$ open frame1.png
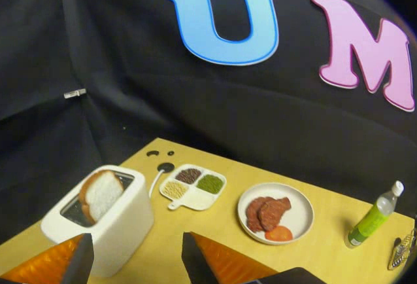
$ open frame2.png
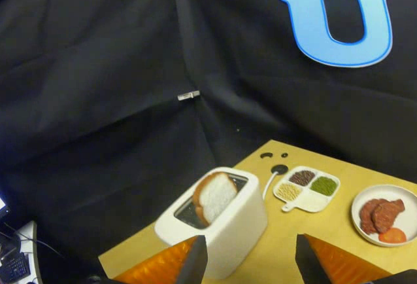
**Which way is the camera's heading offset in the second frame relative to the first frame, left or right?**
left

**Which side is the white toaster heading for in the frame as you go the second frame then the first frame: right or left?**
left

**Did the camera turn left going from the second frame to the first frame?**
no

